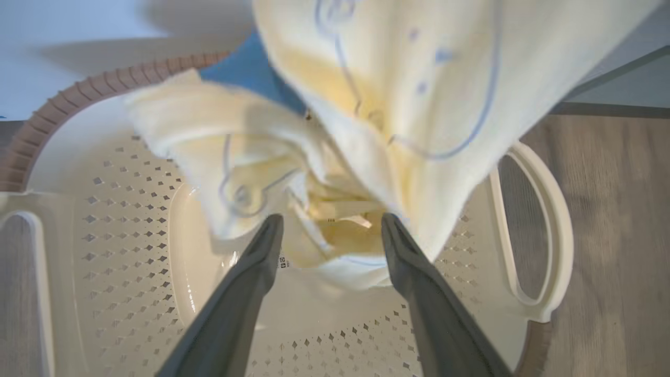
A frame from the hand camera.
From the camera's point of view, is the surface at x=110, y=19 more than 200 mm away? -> No
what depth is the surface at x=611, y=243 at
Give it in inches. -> 15.7 in
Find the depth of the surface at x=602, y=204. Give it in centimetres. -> 40.5 cm
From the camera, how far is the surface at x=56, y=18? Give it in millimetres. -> 111 mm
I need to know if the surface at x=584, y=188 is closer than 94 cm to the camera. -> Yes
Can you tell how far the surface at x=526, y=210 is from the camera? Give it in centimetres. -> 36.7 cm
